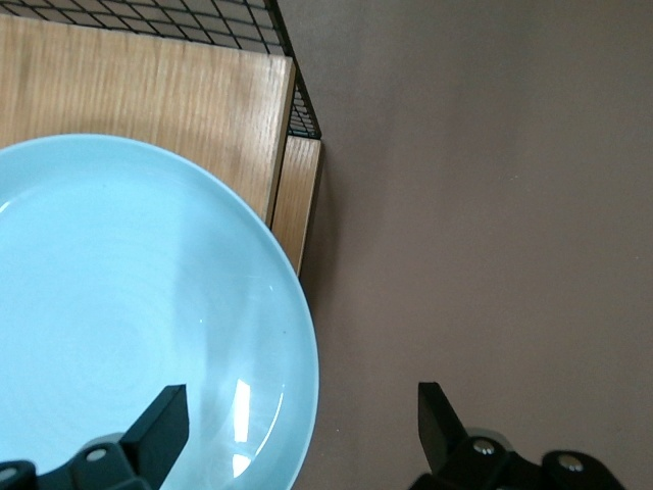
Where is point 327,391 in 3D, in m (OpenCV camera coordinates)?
(-0.002, 0.123, 0.334)

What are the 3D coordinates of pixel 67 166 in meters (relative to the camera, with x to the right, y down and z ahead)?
(-0.105, -0.032, 0.158)

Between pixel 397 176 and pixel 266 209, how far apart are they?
18.1cm

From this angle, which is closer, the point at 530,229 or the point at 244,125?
the point at 244,125

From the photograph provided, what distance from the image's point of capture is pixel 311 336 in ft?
0.518

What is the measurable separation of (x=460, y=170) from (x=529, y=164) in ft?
0.180

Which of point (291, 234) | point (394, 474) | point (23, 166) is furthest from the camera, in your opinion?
point (394, 474)

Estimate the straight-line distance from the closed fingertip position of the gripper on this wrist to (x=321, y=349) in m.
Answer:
0.170

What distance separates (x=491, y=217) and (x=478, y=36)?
5.76 inches

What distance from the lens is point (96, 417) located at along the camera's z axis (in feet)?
0.552

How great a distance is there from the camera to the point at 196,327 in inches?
6.55

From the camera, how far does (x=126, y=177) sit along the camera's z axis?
0.160 meters

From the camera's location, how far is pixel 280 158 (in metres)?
0.172

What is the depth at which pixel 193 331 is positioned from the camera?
0.546 feet

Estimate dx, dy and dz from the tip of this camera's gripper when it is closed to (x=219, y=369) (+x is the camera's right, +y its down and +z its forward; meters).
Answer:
(-0.035, -0.008, 0.003)

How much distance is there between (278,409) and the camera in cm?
16.4

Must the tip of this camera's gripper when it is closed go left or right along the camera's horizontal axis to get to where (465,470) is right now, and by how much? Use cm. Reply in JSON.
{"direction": "right", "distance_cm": 4.4}

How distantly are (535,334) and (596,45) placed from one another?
9.28 inches

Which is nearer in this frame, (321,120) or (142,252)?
(142,252)

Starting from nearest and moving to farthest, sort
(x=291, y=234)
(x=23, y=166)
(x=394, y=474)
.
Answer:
(x=23, y=166) < (x=291, y=234) < (x=394, y=474)

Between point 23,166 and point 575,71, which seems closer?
point 23,166

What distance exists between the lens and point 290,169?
30.2 centimetres

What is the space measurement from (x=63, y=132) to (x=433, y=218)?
0.254 metres

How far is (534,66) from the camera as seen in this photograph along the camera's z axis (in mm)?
313

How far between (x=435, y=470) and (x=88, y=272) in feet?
0.503

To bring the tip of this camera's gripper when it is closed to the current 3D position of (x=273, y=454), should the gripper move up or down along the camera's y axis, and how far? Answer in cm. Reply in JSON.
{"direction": "down", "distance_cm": 2.6}

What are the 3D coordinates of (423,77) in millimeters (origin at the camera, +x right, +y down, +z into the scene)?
(77, -137, 318)
